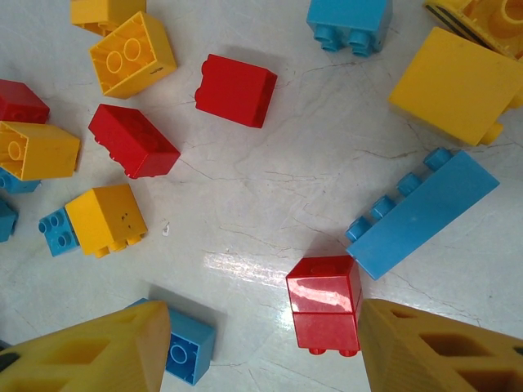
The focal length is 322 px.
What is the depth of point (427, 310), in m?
0.167
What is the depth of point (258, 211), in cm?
19.8
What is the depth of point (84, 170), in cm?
25.3
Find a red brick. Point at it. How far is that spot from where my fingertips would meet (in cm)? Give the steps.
Where the fingertips would meet: pixel (263, 318), depth ≈ 9.3 cm
Red brick: pixel (324, 302), depth ≈ 15.5 cm
Ahead = object depth − fingertip depth = 15.5 − 9.3 = 6.2 cm
Right of the fingertips ≈ 3.1 cm
Down from the fingertips ≈ 1.6 cm
Straight-line distance = √(ahead² + right² + down²) = √(6.2² + 3.1² + 1.6²) = 7.1 cm
